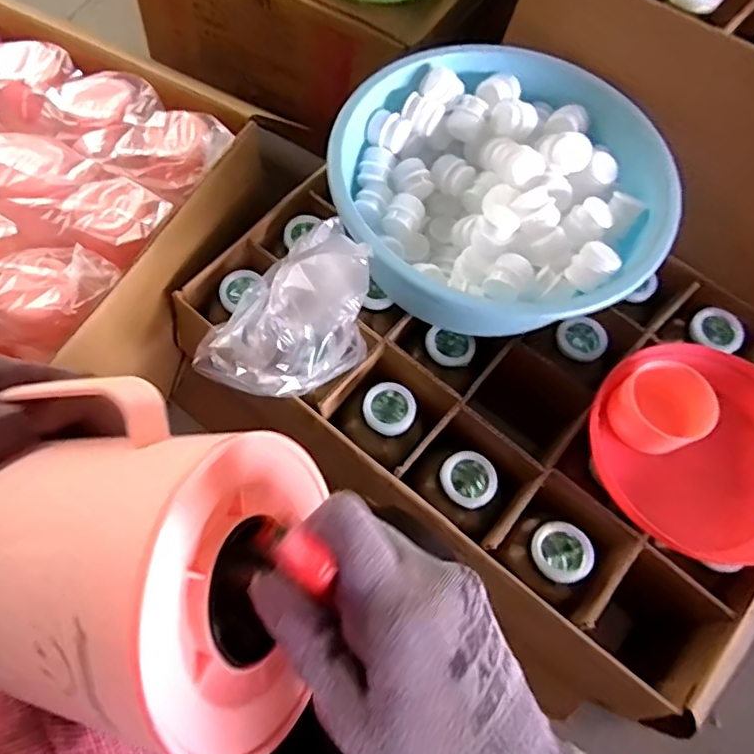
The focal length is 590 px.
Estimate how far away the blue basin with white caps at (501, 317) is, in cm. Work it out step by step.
Edges: (329, 189), (682, 189)
True span ≈ 43.0 cm
Span in pixels = 682 − 329 = 353 px
Distance from the camera = focal length × true span / span in pixels = 590 × 43.0 / 353 = 71.9 cm
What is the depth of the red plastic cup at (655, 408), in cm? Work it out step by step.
Edges: (604, 408), (720, 408)
True span ≈ 12.8 cm
Span in pixels = 720 − 604 = 116 px
Distance from the camera = focal length × true span / span in pixels = 590 × 12.8 / 116 = 65.1 cm
